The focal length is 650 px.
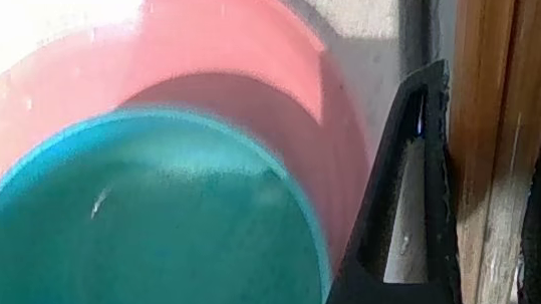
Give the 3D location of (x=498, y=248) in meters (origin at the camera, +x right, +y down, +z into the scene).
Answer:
(0.042, 0.018, 0.115)

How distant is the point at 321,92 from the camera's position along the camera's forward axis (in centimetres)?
25.2

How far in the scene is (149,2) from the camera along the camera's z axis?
0.274 m

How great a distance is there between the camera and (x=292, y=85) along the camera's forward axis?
257mm

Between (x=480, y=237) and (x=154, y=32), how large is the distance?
0.627ft

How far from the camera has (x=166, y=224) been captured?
10.11 inches

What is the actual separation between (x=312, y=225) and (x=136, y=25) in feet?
0.389

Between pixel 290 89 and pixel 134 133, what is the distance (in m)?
0.059

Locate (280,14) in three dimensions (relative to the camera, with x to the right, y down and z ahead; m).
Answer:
(0.005, -0.053, 0.253)

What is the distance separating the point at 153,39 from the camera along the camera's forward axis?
0.900ft

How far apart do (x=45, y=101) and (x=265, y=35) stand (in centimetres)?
9.0

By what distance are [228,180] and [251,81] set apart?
41mm

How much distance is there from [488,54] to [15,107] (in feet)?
0.750

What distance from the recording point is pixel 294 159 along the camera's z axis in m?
0.255

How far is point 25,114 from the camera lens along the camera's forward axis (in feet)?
0.915

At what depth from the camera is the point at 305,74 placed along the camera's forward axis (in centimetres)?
25.4

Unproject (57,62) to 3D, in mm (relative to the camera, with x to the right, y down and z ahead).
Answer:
(-81, -36, 279)

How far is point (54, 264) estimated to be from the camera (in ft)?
0.812
